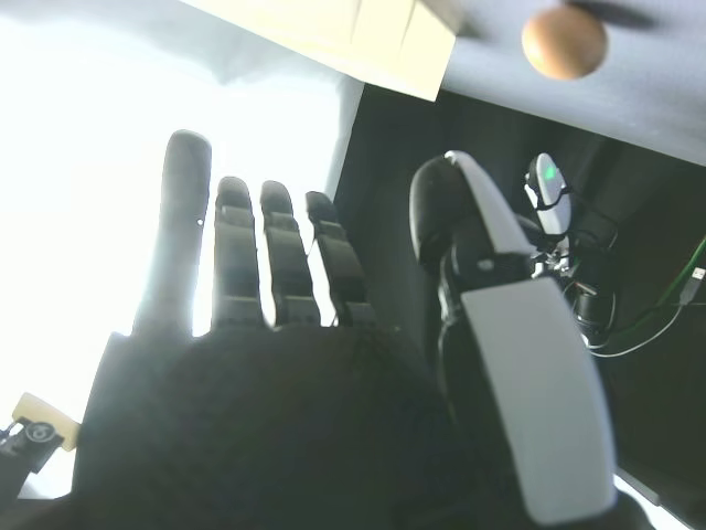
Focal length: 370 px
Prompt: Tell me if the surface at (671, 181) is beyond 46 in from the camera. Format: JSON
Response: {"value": false}

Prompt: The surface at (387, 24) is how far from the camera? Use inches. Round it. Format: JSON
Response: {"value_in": 15}

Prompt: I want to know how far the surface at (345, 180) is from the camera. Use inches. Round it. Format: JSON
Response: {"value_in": 43}

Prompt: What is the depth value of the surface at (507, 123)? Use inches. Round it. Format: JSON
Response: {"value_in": 41}

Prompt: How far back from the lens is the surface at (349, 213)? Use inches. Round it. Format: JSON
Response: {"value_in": 44}

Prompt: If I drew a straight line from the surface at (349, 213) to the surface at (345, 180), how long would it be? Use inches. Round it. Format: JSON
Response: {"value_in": 4}

